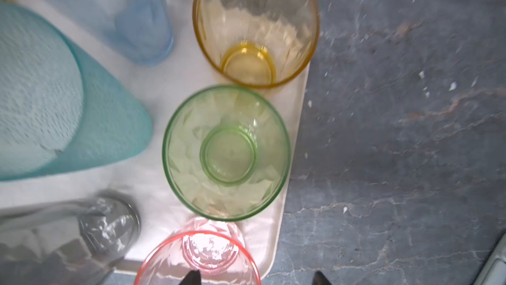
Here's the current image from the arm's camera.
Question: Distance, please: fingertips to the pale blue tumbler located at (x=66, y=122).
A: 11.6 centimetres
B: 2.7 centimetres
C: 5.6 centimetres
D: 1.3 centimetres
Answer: A: 11.6 centimetres

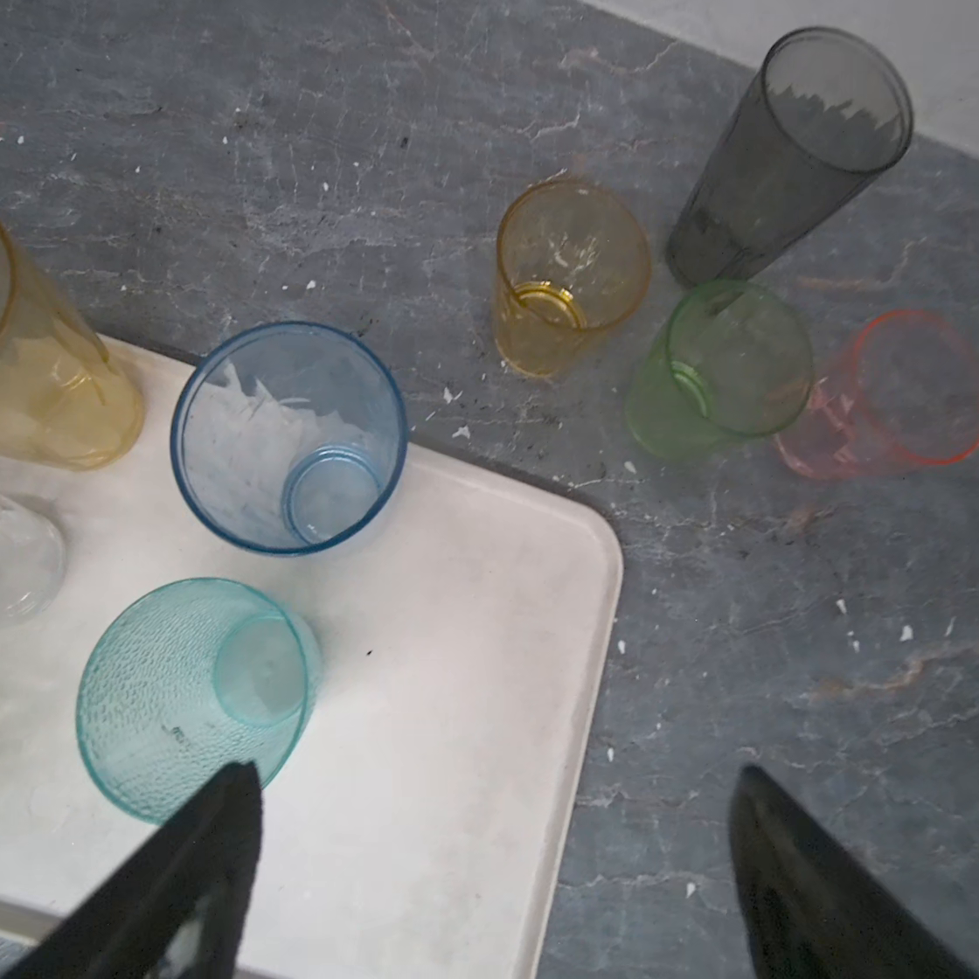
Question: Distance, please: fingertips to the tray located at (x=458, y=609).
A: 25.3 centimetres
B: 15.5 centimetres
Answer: A: 25.3 centimetres

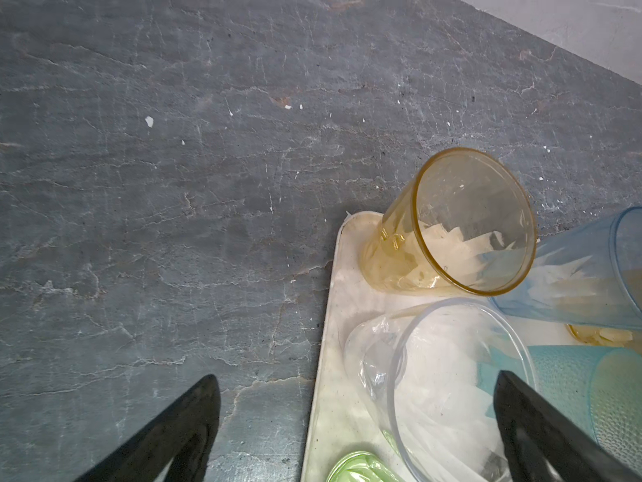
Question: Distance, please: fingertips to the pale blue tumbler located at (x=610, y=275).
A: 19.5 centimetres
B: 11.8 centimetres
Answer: A: 19.5 centimetres

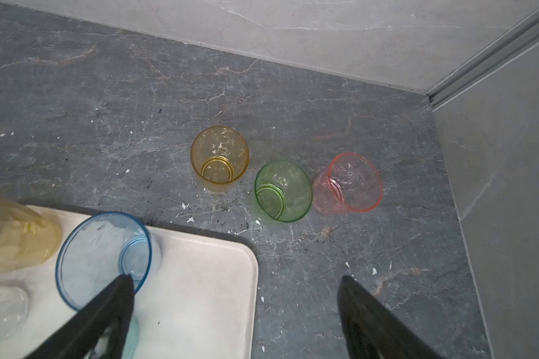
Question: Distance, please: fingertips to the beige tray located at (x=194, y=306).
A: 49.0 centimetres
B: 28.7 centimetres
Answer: B: 28.7 centimetres

